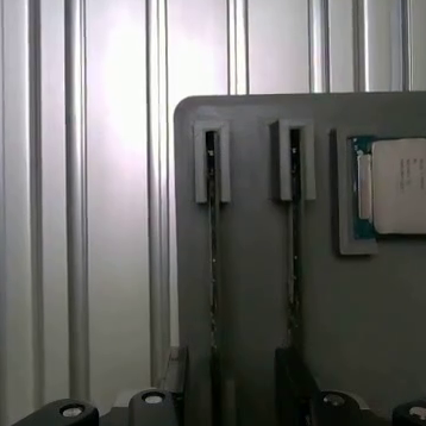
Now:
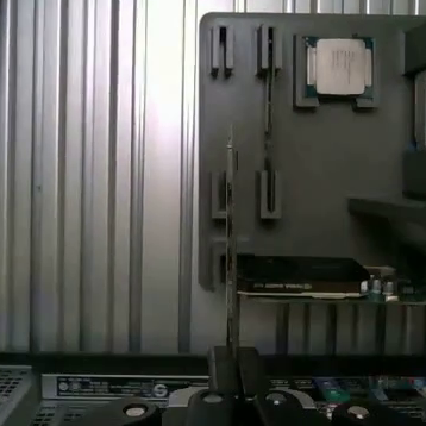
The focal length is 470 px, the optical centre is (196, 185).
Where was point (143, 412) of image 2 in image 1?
on the gripper
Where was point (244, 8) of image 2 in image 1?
[246, 84]
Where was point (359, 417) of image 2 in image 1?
on the gripper
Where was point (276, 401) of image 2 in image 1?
on the gripper
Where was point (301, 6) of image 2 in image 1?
[340, 78]
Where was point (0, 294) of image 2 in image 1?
out of view
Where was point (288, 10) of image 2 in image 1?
[318, 85]
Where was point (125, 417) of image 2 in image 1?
on the gripper
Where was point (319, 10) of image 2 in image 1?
[369, 83]
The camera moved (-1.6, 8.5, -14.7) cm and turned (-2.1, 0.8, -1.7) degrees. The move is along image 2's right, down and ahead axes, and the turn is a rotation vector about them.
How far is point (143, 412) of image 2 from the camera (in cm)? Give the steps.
In image 1: it moves with the camera, so can't triangulate
Estimated depth ≈ 10.1 cm
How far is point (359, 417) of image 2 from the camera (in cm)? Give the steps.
In image 1: it moves with the camera, so can't triangulate
Estimated depth ≈ 9.7 cm
